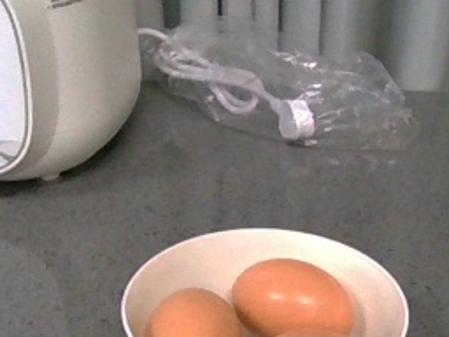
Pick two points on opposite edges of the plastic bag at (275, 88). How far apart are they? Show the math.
True span ~ 7.0 cm
Edges: (263, 136), (286, 51)
Apparent span = sqrt((286 - 263)**2 + (136 - 51)**2) = 88 px
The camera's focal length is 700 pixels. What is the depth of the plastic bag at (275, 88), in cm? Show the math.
Distance from the camera = focal length * true span / apparent span = 700 * 7.0 / 88 = 55.7 cm
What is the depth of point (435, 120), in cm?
62.0
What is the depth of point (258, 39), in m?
0.612
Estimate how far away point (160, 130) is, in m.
0.589
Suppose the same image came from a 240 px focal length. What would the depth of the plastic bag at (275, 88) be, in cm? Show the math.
Distance from the camera = focal length * true span / apparent span = 240 * 7.0 / 88 = 19.1 cm
